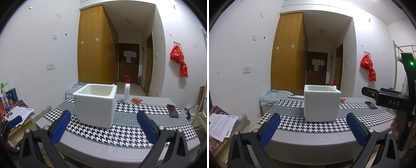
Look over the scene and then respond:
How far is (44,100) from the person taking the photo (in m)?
0.98

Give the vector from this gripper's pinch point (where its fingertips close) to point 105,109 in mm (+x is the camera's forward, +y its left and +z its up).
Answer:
(168, -5, -47)

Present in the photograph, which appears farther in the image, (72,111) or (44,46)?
(44,46)

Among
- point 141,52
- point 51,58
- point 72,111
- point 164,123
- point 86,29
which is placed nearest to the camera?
point 164,123

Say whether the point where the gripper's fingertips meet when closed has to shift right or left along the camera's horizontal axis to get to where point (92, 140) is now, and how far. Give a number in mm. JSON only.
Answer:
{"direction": "left", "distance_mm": 46}

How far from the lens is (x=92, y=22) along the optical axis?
130.6cm

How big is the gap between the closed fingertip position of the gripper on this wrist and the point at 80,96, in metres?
0.20

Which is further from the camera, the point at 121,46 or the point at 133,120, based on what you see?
the point at 121,46

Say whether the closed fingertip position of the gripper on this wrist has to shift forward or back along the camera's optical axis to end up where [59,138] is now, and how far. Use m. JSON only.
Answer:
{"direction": "back", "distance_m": 0.064}

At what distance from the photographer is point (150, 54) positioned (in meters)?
2.26

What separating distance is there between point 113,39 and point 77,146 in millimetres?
2917

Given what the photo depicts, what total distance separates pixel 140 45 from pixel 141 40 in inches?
10.17

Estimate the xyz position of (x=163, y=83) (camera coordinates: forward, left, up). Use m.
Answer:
(1.176, -1.131, 0.086)

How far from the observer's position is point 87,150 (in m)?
0.22

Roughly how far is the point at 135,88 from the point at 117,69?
1.29 m

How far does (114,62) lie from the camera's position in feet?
9.45

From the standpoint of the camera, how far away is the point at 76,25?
1.33m

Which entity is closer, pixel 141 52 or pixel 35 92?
pixel 35 92

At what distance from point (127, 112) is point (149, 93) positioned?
6.589ft

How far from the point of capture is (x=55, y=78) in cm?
116.0

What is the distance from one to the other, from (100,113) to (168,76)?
58.66 inches

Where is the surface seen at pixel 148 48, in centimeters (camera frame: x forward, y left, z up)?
(225.2, -159.5, 140.8)

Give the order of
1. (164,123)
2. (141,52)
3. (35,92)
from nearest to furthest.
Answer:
(164,123)
(35,92)
(141,52)

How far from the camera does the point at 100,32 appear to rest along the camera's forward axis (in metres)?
1.35

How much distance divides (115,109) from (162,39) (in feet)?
5.45

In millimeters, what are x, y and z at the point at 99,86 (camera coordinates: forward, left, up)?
(444, 24, 11)

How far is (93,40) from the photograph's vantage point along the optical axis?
144.5cm
